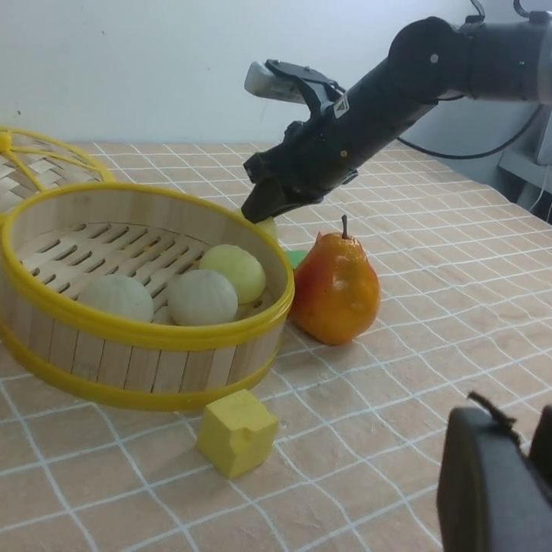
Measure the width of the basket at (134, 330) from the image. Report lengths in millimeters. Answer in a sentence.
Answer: Side to side, the width of the basket at (134, 330) is about 192 mm.
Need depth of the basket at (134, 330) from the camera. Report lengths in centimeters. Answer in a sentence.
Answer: Seen from the camera, the basket at (134, 330) lies at a depth of 42 cm.
